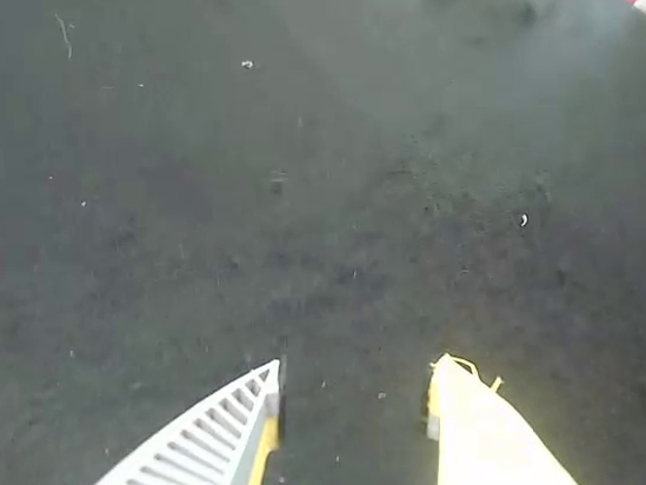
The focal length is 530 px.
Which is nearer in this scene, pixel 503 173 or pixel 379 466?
pixel 379 466

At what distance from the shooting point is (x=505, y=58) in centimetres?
34.1

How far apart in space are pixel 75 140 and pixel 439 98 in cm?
19.9

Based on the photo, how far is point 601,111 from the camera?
1.084ft

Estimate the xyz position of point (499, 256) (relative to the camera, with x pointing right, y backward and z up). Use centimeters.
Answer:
(8.7, -26.5, -0.7)

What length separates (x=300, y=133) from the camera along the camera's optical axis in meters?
0.284

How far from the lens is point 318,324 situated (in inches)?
9.20

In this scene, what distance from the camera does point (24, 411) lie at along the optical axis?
19.9 cm

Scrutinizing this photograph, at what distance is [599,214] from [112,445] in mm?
258

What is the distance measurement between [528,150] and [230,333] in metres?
0.196

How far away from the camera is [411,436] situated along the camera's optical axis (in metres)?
0.217

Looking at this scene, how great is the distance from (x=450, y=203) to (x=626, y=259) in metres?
0.094

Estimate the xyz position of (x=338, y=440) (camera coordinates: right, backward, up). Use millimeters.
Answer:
(6, -211, -78)

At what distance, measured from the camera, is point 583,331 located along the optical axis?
25.2cm

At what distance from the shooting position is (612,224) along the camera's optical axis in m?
0.286

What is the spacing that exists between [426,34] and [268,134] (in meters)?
0.135

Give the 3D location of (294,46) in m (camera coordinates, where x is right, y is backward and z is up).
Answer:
(-0.017, -0.317, 0.116)

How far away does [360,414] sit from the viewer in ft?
0.715

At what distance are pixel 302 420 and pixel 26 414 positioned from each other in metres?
0.103
